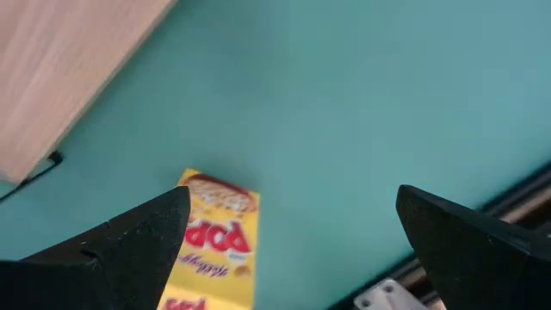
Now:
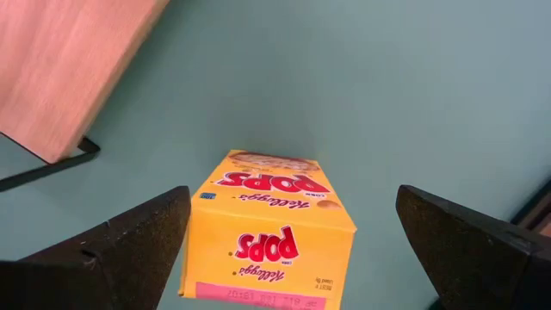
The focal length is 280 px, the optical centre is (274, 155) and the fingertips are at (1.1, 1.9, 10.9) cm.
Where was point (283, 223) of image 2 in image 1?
[200, 296]
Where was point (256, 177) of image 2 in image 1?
[196, 226]
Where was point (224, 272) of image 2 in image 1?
out of view
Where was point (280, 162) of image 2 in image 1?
[224, 196]
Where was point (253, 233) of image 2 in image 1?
[178, 298]
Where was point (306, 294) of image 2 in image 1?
out of view
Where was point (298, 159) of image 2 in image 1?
[243, 191]
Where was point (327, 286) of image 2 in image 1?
out of view
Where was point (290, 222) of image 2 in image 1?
[206, 296]
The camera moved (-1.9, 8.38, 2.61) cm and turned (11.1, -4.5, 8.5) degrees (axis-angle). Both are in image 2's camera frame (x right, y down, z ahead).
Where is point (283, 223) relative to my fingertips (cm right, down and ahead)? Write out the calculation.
Match in image 1: (200, 296)
Lens distortion: small
With the camera's turn undone = (200, 296) rotated by (-11.1, 4.5, -8.5) degrees = (243, 379)
Parallax in y = 379 − 223 = 156 px
Pixels from centre = 379 − 155 = 224 px
Depth = (focal length × move down − pixels from centre × move ahead) ÷ parallax = (280 × 8.38 − 224 × 2.61) ÷ 156 = (2346.4 − 584.64) ÷ 156 = 1761.76 ÷ 156 = 11.3 cm
Right of the camera = (x − centre x) × depth ÷ focal length = (283 − 274) × 11.3 ÷ 280 = 0.4 cm
Down from the camera = (y − centre y) × depth ÷ focal length = (223 − 155) × 11.3 ÷ 280 = 2.7 cm
Offset = (right, down, depth) − fingertips = (0.4, 2.7, 11.3) − (1.1, 1.9, 10.9) = (-0.7, 0.8, 0.4) cm
Between the fingers? yes
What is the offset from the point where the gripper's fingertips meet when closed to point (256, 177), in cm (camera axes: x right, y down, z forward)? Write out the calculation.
Match in image 1: (196, 226)
Lens distortion: small
With the camera's turn undone = (196, 226) rotated by (-11.1, 4.5, -8.5) degrees = (230, 296)
Parallax in y = 296 − 177 = 119 px
Pixels from centre = 296 − 155 = 141 px
Depth = (focal length × move down − pixels from centre × move ahead) ÷ parallax = (280 × 8.38 − 141 × 2.61) ÷ 119 = (2346.4 − 368.01) ÷ 119 = 1978.39 ÷ 119 = 16.6 cm
Right of the camera = (x − centre x) × depth ÷ focal length = (256 − 274) × 16.6 ÷ 280 = -1.1 cm
Down from the camera = (y − centre y) × depth ÷ focal length = (177 − 155) × 16.6 ÷ 280 = 1.3 cm
Offset = (right, down, depth) − fingertips = (-1.1, 1.3, 16.6) − (1.1, 1.9, 10.9) = (-2.2, -0.6, 5.7) cm
Between the fingers? no
